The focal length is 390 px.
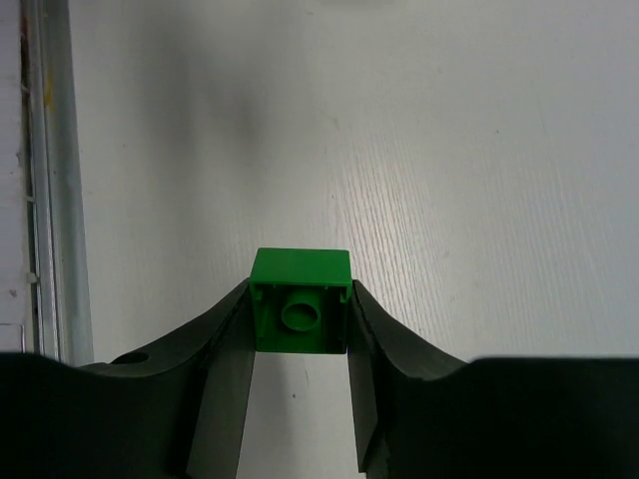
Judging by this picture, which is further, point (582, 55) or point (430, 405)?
point (582, 55)

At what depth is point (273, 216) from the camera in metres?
0.308

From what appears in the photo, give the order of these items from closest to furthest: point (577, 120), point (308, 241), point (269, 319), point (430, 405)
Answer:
point (430, 405) < point (269, 319) < point (308, 241) < point (577, 120)

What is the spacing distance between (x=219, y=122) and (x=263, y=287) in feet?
0.763

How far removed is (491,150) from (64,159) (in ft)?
1.142

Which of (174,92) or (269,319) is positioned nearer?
(269,319)

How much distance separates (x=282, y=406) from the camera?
289 mm

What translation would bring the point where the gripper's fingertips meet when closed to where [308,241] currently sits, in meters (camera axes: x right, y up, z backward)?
(-0.003, 0.019, -0.157)

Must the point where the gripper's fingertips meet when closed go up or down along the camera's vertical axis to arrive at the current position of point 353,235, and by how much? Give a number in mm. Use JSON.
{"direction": "up", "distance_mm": 25}

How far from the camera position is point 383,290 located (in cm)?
30.3

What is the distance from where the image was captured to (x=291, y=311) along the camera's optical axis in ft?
0.424

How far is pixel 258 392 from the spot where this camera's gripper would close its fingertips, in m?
0.173

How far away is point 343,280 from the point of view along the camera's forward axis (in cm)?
12.2

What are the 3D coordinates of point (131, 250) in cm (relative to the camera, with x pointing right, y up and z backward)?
(-14.6, -0.4, -30.1)

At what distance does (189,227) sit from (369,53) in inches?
8.22

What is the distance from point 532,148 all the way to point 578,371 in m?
0.341

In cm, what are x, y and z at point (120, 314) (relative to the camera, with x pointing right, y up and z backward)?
(-15.1, -5.3, -29.5)

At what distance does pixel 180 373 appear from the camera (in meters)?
0.066

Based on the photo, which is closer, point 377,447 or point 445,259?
point 377,447

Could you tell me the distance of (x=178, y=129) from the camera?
1.036 feet

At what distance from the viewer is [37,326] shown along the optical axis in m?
0.292

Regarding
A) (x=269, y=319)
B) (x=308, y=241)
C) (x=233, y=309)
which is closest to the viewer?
(x=233, y=309)

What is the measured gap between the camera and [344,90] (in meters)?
0.324

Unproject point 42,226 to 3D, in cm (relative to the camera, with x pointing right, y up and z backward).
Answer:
(-21.7, 1.5, -30.3)

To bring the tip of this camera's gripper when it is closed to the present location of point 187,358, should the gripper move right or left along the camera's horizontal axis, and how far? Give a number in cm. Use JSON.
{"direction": "left", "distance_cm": 2.0}

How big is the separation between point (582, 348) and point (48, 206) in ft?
1.424

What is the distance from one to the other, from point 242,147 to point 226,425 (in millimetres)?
255
